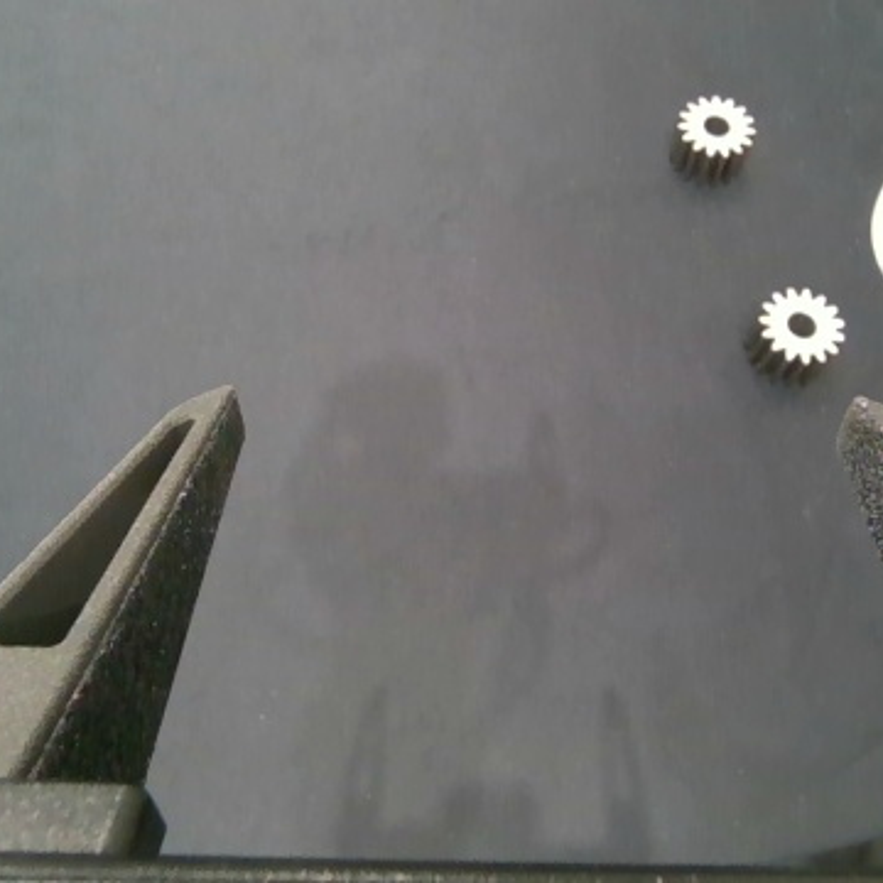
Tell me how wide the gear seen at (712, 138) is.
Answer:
0.041 m.
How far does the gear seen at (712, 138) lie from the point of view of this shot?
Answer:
0.433 m.
